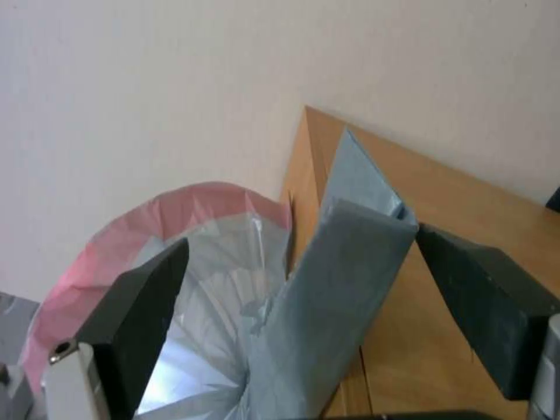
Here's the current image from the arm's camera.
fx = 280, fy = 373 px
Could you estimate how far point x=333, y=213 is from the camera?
Around 0.087 m.
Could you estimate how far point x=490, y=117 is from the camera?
Around 0.379 m.
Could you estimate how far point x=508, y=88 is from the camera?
Around 0.363 m.
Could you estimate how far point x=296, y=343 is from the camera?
Around 0.114 m.
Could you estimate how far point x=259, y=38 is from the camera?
Around 0.335 m.
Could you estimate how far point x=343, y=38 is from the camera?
Around 0.336 m.
